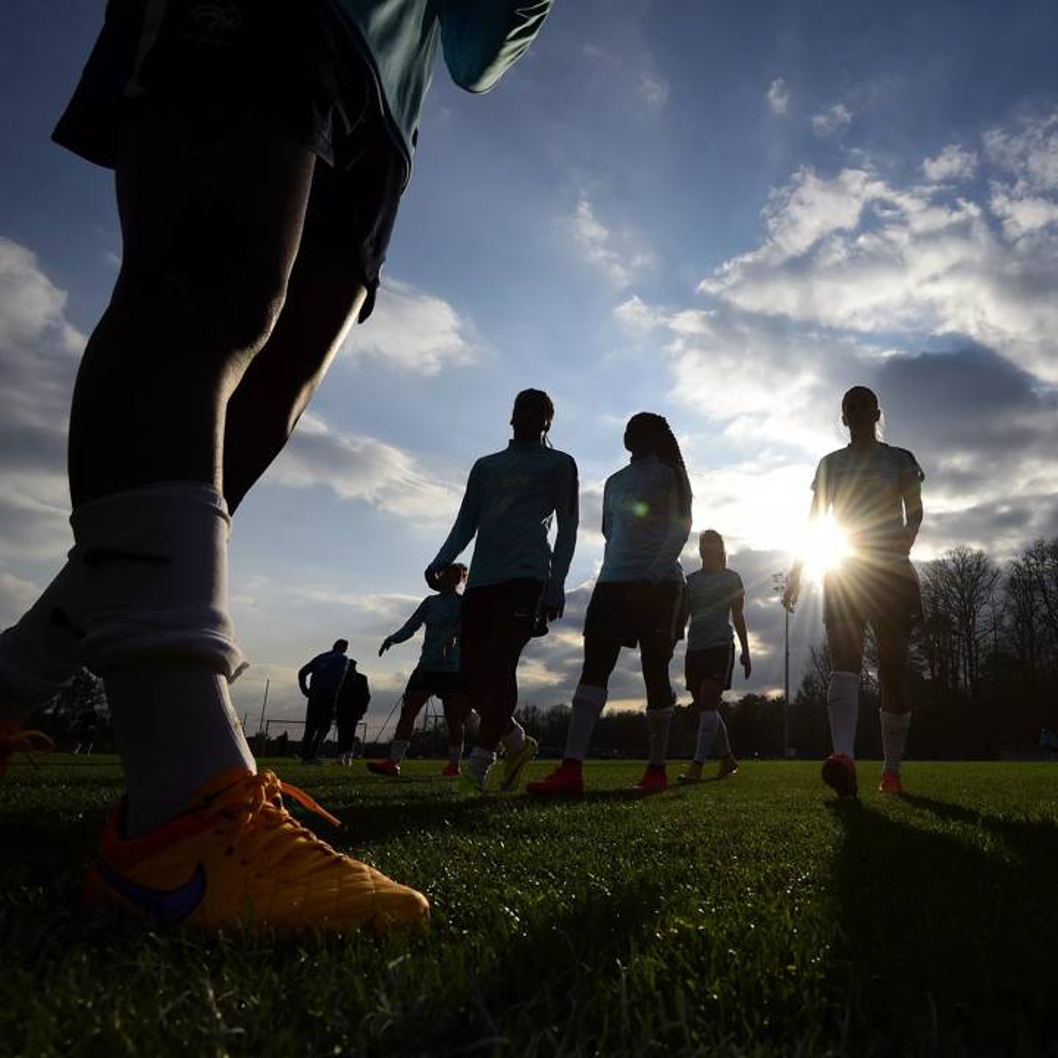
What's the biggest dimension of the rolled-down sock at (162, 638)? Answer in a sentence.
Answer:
I make the rolled-down sock at (162, 638) about 26.2 cm.
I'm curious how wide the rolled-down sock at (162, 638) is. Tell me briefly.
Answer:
Approximately 12.1 cm.
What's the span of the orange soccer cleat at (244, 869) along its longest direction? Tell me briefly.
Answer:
Best guess, 25.4 cm.
